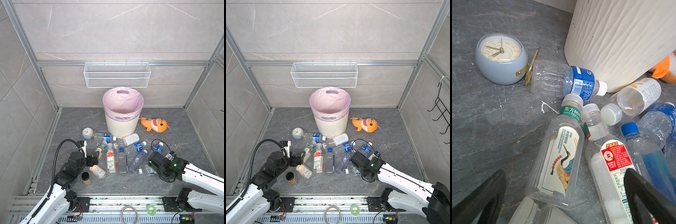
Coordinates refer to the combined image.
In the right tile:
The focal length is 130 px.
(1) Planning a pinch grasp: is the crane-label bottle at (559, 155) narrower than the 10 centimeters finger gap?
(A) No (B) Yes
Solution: (B) Yes
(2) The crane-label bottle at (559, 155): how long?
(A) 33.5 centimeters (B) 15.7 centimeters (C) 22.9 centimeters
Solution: (B) 15.7 centimeters
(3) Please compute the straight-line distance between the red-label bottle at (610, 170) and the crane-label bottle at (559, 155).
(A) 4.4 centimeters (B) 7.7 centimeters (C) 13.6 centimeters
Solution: (B) 7.7 centimeters
